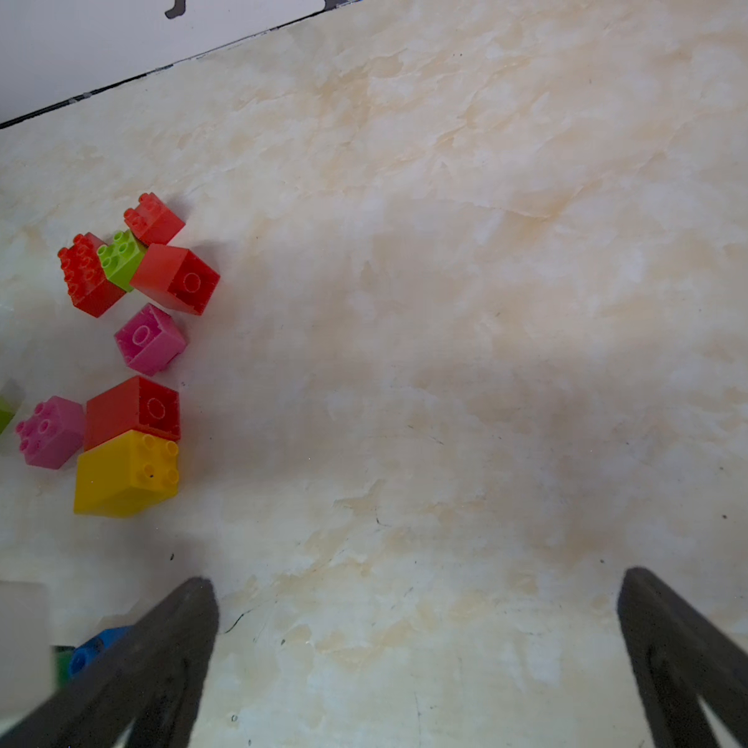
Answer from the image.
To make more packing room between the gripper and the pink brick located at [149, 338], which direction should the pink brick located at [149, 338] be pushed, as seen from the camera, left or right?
left
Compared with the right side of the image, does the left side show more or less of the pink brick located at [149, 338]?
more
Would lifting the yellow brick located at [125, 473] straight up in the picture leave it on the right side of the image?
no
